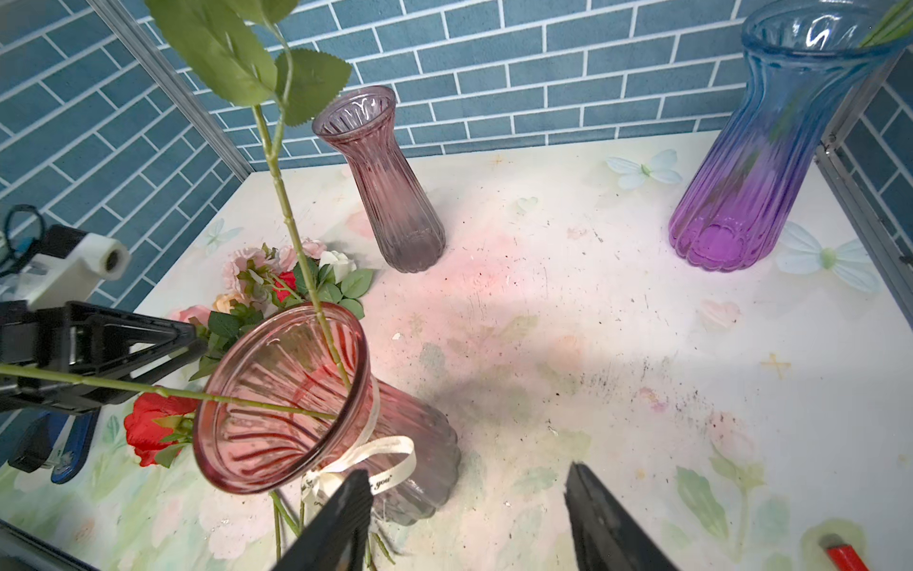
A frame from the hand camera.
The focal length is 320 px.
Which side of the white ribbon at <385, 479> is its far side from the gripper, right or left, as the camera sees it? Answer: left
Splitting the picture with one vertical line so the white ribbon at <385, 479> and the pink vase at <247, 445> land on different sides, which side gets the white ribbon at <385, 479>: right or left? Answer: right
